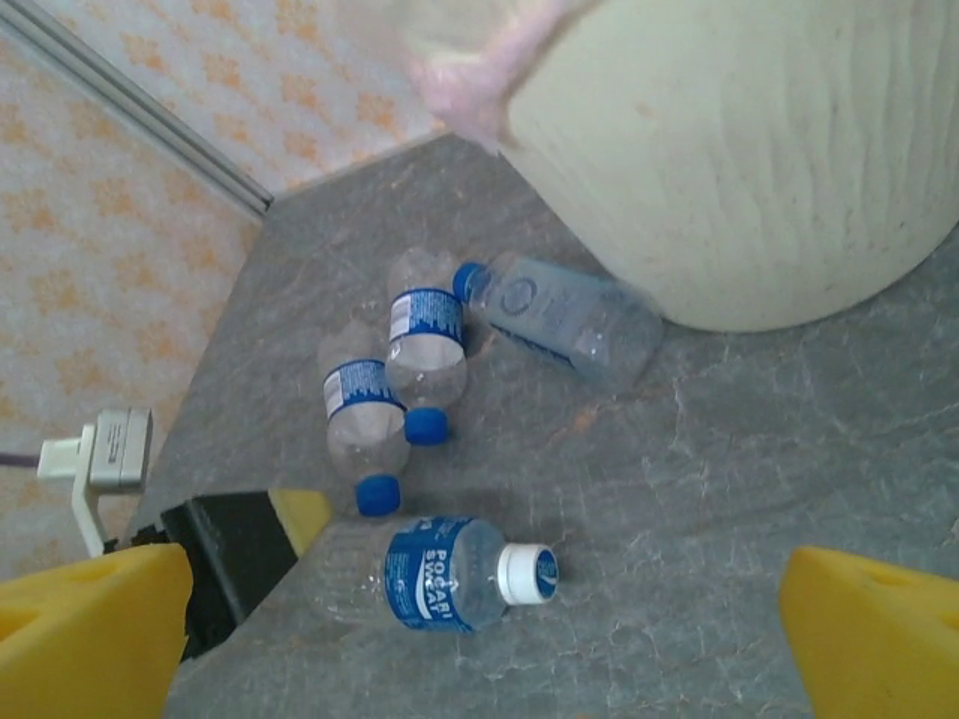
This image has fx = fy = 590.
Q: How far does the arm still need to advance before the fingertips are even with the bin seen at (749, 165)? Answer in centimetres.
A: 16.3 centimetres
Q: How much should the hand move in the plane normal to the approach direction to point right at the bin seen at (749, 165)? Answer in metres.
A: Right 0.101 metres / up 0.040 metres
